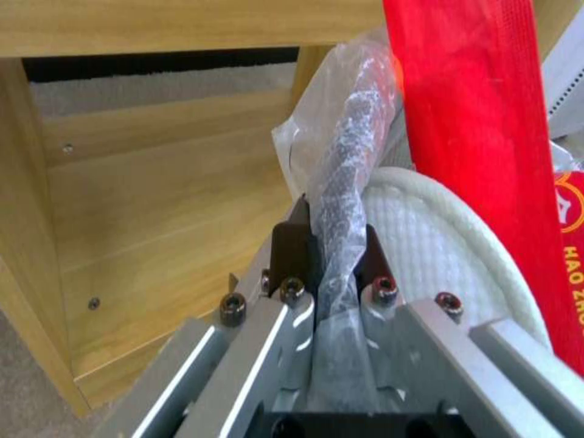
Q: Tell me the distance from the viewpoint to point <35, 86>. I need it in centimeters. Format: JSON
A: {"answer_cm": 67.7}
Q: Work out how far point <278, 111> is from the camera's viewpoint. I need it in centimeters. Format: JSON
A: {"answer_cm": 70.7}
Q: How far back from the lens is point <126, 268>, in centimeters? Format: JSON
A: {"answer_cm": 41.3}
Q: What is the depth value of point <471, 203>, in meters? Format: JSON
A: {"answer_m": 0.180}
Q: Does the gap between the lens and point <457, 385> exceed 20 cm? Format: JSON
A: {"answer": false}
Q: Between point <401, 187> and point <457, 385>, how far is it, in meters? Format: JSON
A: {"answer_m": 0.127}
